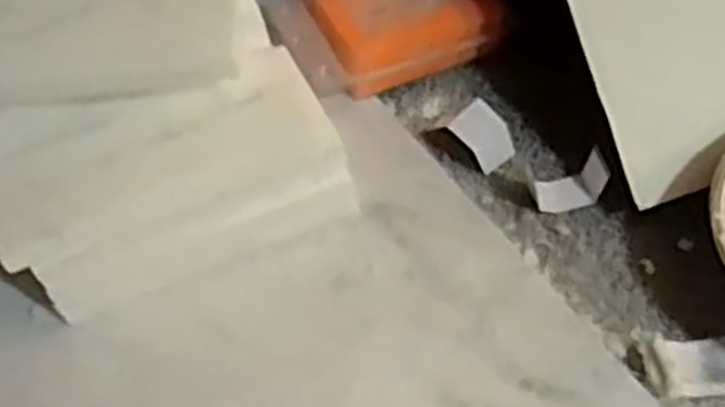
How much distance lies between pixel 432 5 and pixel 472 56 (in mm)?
37

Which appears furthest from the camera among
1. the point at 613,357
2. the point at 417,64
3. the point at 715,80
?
the point at 417,64

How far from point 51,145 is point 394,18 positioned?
196 mm

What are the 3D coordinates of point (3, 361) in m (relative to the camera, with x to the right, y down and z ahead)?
(-0.164, 0.073, 0.472)

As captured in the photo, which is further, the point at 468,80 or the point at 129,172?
the point at 468,80

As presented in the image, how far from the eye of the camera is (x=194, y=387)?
1.474ft

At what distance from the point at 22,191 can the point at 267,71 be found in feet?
0.383

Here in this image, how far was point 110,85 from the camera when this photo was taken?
17.69 inches

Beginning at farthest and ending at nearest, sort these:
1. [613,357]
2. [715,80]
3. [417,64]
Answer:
1. [417,64]
2. [715,80]
3. [613,357]

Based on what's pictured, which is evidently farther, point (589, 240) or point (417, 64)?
point (417, 64)

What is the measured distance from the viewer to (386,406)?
432 millimetres

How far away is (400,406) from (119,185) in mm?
157

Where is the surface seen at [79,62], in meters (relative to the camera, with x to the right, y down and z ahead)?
(-0.122, -0.061, 0.449)

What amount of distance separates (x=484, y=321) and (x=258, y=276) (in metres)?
0.110

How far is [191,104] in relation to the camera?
0.457 metres

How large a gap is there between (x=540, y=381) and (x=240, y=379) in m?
0.135

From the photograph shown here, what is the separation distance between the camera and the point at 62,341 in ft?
1.563

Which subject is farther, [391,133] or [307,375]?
[391,133]

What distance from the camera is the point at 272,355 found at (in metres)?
0.453

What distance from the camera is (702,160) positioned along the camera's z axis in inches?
18.95

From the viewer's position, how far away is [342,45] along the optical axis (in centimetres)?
53.5

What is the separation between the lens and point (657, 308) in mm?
464

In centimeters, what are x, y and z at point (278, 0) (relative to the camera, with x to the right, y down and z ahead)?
(-4.6, -11.4, 57.0)
